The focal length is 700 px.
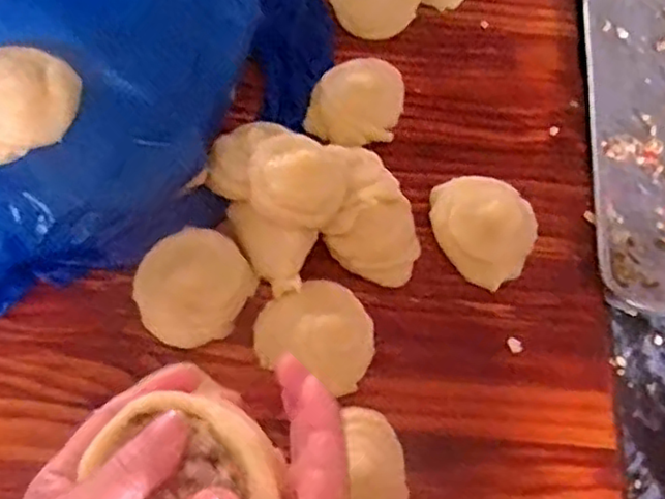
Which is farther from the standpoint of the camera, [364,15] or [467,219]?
[364,15]

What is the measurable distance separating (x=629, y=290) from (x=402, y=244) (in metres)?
0.213

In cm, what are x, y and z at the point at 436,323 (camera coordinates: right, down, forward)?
(8.2, 5.8, 55.7)

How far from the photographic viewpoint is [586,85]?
65.0 centimetres

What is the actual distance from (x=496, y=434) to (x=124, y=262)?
12.24 inches

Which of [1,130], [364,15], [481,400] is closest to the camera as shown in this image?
[1,130]

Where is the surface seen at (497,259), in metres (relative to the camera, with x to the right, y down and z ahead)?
(0.133, 0.008, 0.568)

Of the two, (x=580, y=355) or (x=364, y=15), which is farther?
(x=364, y=15)

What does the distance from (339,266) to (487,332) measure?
128 millimetres

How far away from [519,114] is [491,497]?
0.337 metres

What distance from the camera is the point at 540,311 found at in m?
0.565

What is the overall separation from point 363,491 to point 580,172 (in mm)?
335

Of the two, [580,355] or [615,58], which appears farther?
[615,58]

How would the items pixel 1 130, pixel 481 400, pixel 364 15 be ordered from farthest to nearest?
pixel 364 15, pixel 481 400, pixel 1 130

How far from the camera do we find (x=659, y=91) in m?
0.704

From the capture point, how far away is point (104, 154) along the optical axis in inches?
20.46

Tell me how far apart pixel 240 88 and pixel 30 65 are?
181 mm

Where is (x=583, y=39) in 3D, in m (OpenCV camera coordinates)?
(0.238, -0.199, 0.673)

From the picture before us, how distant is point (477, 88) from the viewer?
65.6 cm

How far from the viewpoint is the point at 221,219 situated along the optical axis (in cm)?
56.0

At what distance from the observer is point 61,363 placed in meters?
0.513

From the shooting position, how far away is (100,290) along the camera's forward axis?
1.751ft

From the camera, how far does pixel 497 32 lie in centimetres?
67.6
